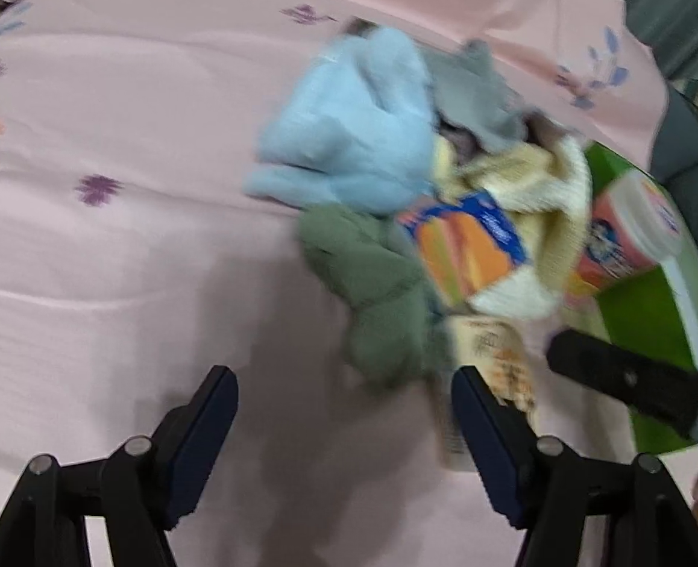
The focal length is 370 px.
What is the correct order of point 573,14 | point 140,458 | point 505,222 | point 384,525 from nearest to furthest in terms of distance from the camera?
point 140,458 < point 384,525 < point 505,222 < point 573,14

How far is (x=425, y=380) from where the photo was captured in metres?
0.178

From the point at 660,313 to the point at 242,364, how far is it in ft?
0.921

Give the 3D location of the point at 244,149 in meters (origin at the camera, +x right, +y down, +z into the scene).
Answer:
(-0.062, -0.079, 0.203)

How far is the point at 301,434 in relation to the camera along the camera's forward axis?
14.7 centimetres

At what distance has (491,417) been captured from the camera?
85 millimetres

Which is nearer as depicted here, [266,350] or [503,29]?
[266,350]

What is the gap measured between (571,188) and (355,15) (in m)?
0.329

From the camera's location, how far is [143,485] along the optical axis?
0.201 ft

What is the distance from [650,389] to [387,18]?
1.574 feet

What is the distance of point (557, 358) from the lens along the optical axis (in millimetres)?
122

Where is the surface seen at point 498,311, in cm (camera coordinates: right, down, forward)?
(8.7, 1.7, 20.3)

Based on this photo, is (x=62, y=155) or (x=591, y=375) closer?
(x=591, y=375)

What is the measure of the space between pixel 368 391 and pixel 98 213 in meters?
0.160

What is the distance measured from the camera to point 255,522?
122mm

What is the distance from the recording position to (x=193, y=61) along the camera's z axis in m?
0.222

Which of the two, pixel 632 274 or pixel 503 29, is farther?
pixel 503 29

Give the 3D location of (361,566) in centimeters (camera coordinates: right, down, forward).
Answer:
(0.5, 12.2, 12.5)

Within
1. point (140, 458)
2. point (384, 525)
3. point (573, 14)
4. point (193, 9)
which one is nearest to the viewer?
point (140, 458)

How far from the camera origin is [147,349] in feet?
0.453

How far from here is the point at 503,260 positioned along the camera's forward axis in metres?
0.182
